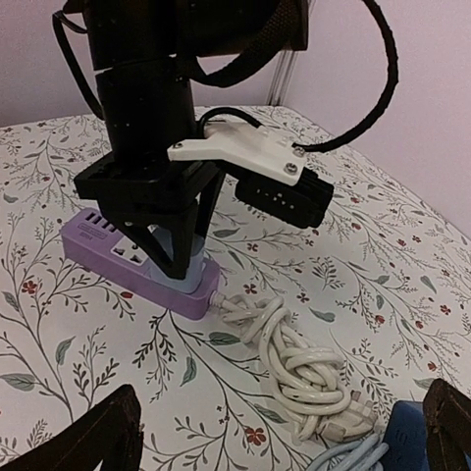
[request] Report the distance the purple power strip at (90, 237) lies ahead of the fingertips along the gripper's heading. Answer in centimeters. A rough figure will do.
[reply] approx. 19 centimeters
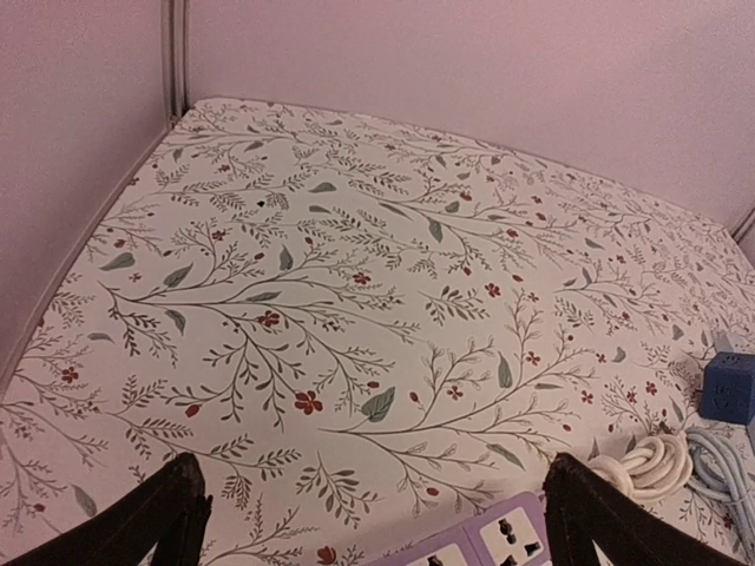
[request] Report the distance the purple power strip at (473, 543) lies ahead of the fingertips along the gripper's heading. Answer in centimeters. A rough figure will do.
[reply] approx. 5 centimeters
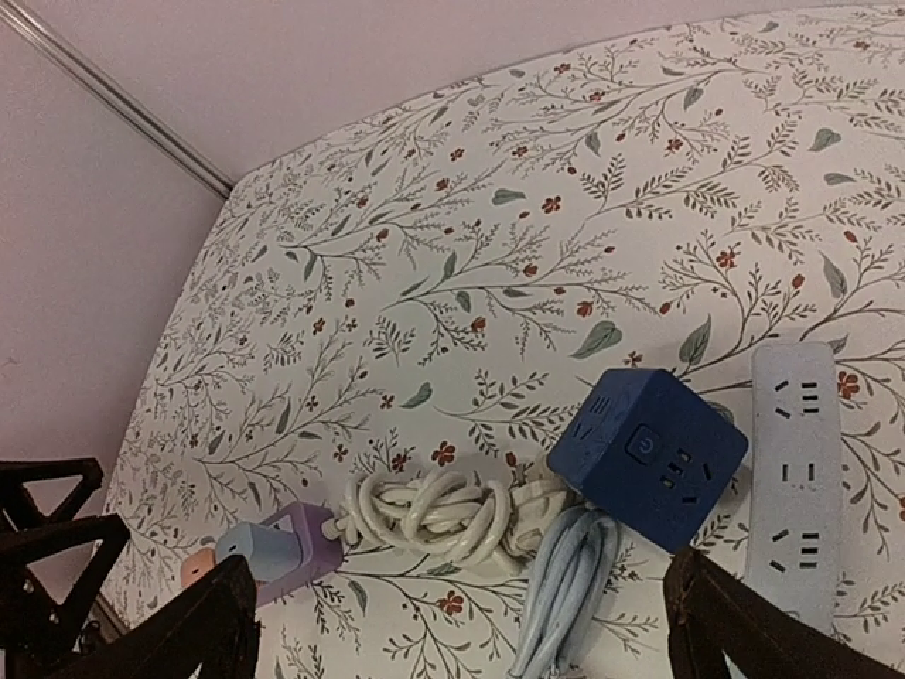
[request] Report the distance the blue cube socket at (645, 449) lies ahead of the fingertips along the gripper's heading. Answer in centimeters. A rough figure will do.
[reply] approx. 7 centimeters
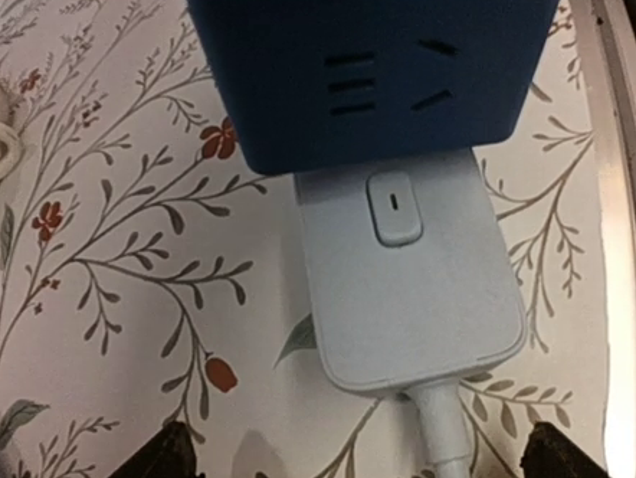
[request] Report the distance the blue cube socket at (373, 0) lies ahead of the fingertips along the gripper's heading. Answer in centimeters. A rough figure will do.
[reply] approx. 1 centimeter
